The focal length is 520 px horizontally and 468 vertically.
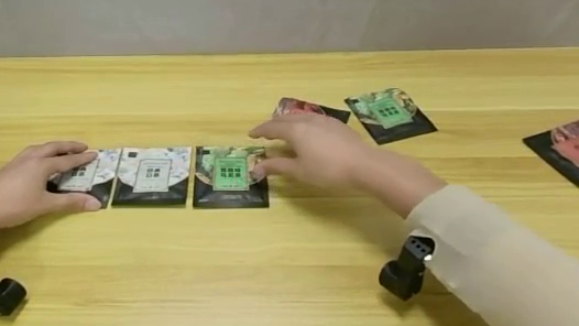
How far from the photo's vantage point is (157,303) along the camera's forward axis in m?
0.495

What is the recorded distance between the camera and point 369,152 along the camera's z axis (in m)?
0.489

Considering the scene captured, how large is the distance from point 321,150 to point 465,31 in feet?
1.259

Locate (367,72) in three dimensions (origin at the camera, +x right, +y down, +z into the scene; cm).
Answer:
(10.7, -13.8, 72.4)

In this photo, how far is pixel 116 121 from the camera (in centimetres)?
65.1

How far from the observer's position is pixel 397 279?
47.9cm

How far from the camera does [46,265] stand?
51.4 centimetres

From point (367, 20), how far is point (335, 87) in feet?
0.387

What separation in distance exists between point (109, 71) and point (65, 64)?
0.071m

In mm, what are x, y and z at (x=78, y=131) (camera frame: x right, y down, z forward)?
(-263, -41, 633)

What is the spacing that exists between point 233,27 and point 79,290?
0.424 m

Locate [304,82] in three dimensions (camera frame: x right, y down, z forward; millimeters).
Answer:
(21, -121, 713)

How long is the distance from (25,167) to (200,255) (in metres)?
0.198

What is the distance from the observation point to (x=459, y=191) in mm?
451

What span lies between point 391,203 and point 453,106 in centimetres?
26.8

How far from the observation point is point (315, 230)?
560 mm

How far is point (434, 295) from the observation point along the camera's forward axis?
52.9 cm

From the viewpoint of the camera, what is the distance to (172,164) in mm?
600
